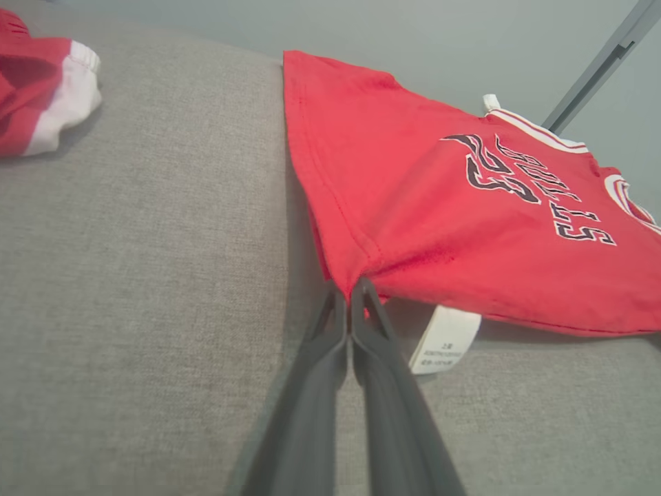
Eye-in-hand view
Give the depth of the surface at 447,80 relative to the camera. 0.645 metres
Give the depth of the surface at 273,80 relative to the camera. 0.291 metres
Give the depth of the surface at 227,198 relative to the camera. 0.185 metres
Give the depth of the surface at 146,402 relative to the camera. 0.122 metres
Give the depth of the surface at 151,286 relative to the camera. 0.146 metres
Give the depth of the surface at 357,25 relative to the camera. 0.560 metres
